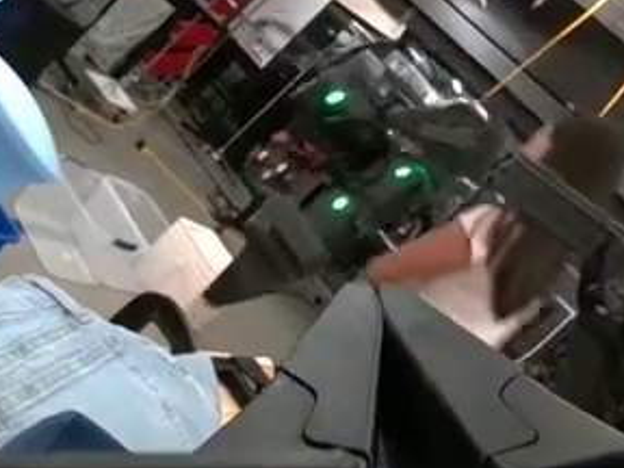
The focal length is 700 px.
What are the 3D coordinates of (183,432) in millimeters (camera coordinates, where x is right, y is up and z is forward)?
(-96, -147, 526)

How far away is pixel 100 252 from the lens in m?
3.308

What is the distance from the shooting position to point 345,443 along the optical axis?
6.1 centimetres

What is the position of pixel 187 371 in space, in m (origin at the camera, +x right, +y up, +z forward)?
(-0.106, -0.116, 0.601)

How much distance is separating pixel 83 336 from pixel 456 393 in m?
0.506

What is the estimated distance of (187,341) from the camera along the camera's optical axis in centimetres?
77.4

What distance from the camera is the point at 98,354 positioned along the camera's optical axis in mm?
528

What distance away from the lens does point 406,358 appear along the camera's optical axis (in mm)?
82

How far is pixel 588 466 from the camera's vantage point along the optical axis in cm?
4.3

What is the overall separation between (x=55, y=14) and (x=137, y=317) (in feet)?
11.157

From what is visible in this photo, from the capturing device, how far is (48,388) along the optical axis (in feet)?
1.520

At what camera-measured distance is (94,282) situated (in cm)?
332.6

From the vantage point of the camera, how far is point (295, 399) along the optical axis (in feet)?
0.227

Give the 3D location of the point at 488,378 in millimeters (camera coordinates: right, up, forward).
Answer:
(18, -15, 74)
